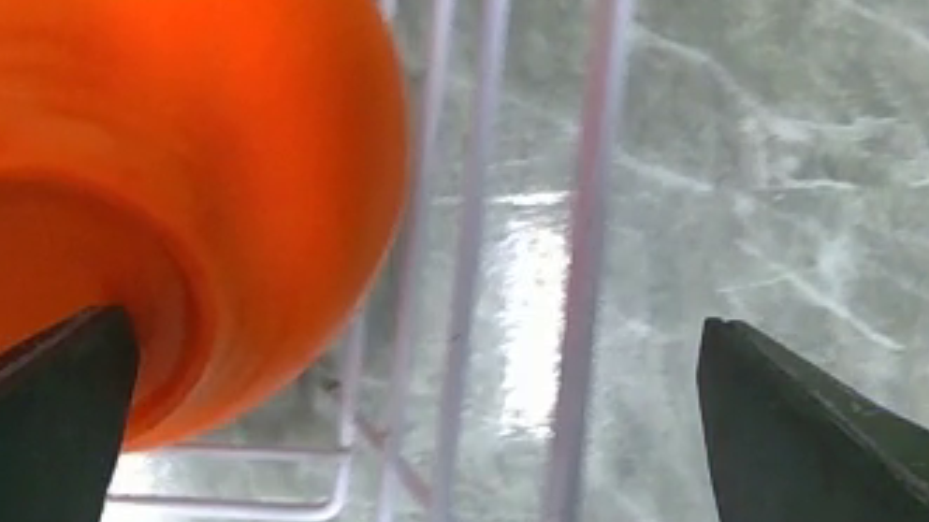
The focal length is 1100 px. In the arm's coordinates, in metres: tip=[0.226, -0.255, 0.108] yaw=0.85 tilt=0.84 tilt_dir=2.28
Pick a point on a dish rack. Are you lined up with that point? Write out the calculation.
Dish rack: at (369, 498)
Spot straight below the gripper: (386, 300)
Error right in the picture ≈ 0.002 m
Error up in the picture ≈ -0.053 m
Picture right, in the arm's axes = (cos(yaw), sin(yaw)) = (cos(0.85), sin(0.85)) = (0.660, 0.751)
Picture up, in the arm's axes = (-sin(yaw), cos(yaw)) = (-0.751, 0.660)
Move = error right × picture right + error up × picture up = 0.002 × (0.660, 0.751) + (-0.053) × (-0.751, 0.660) = (0.041, -0.033) m
Goal = tip + move = (0.226, -0.255) + (0.041, -0.033) = (0.267, -0.288) m
Length of the move = √(0.041² + (-0.033)²) = 0.053 m
Lined up (within 0.02 m)? 0.053 ≥ 0.02, so no
